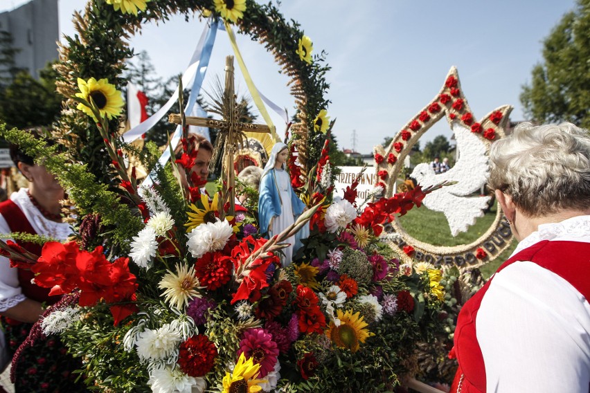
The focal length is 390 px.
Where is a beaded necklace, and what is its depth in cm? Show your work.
Location: (42, 209)
Edges: (26, 194), (60, 221)
Size in the image = sqrt((60 - 26)^2 + (221 - 194)^2) = 43 px
Actual size ≈ 14.4 cm
Depth = focal length * actual size / size in the image = 390 * 14.4 / 43 = 130.6 cm
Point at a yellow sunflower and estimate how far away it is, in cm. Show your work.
Location: (206, 214)
Edges: (186, 213), (241, 223)
Size in the image = sqrt((241 - 186)^2 + (223 - 213)^2) = 56 px
Actual size ≈ 14.0 cm
Depth = focal length * actual size / size in the image = 390 * 14.0 / 56 = 97.5 cm
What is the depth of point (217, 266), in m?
0.89
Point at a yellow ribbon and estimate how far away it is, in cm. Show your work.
Location: (255, 97)
Edges: (226, 22), (271, 149)
Size in the image = sqrt((271 - 226)^2 + (149 - 22)^2) = 135 px
Actual size ≈ 51.7 cm
Depth = focal length * actual size / size in the image = 390 * 51.7 / 135 = 149.4 cm
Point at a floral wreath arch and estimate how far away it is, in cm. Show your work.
Location: (403, 147)
Edges: (449, 71), (450, 263)
Size in the image = sqrt((450 - 449)^2 + (263 - 71)^2) = 192 px
Actual size ≈ 134.5 cm
Depth = focal length * actual size / size in the image = 390 * 134.5 / 192 = 273.2 cm
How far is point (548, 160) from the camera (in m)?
0.80
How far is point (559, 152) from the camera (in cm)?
80.3
